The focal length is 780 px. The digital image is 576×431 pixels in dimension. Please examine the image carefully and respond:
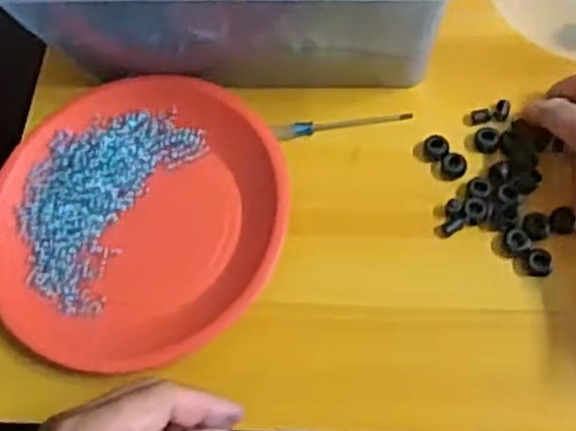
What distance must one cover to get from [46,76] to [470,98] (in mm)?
317

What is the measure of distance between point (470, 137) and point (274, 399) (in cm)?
23.5

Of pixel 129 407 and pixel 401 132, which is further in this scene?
pixel 401 132

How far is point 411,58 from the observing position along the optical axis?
0.501m

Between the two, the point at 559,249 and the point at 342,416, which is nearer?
the point at 559,249

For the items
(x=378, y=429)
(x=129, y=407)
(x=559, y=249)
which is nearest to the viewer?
(x=129, y=407)

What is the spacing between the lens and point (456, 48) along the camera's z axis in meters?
0.555

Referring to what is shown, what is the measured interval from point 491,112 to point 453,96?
3.2cm

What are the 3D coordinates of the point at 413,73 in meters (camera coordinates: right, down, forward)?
(0.086, -0.097, 0.517)

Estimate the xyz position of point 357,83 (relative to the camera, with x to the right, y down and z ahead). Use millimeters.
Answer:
(49, -93, 531)

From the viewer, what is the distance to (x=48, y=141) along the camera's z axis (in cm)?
55.2

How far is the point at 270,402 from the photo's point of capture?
22.80 inches

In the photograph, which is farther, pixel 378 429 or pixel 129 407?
pixel 378 429

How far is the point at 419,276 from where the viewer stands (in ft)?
1.886

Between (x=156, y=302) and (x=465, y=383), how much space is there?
0.235 metres

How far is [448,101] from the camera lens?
54.2 cm

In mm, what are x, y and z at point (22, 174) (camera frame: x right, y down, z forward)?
(-177, -30, 545)

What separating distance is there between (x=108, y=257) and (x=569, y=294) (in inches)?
12.40

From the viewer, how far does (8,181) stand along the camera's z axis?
541 millimetres

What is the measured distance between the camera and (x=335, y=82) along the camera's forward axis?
531mm

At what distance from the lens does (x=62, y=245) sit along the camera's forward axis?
53.1cm

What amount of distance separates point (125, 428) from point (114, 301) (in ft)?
0.475

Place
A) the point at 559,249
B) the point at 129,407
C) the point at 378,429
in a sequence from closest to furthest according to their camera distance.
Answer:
1. the point at 129,407
2. the point at 559,249
3. the point at 378,429
